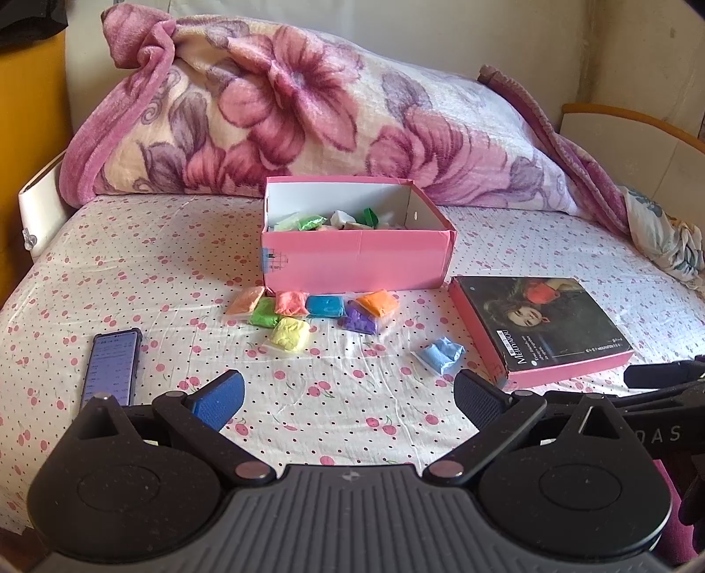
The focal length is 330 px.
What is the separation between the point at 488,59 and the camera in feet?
3.74

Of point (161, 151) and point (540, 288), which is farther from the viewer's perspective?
point (161, 151)

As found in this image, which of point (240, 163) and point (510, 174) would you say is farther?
point (510, 174)

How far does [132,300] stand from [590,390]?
69.0cm

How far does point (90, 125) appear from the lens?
0.58 meters

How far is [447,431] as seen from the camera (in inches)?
12.64

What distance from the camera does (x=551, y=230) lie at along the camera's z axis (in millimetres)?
766

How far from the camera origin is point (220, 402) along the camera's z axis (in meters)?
0.11

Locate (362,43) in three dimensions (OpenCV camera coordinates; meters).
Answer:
(0.055, -1.012, 1.056)

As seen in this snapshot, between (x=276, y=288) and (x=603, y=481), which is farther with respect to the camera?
(x=276, y=288)

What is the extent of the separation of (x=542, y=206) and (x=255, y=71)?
0.84 m

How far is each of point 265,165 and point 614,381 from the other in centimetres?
79.6

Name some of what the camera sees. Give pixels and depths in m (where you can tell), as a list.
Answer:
- large floral blanket (309, 124): 0.640 m
- lone light-blue packet (439, 355): 0.396 m
- headboard (635, 128)
- open pink box (357, 260): 0.465 m
- phone (113, 366): 0.329 m

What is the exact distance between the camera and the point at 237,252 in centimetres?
55.8

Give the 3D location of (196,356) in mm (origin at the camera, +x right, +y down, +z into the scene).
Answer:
(-189, 78, 371)

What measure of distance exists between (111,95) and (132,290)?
63.3cm

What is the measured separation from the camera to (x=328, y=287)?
0.49 meters

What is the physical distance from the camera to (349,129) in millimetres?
655
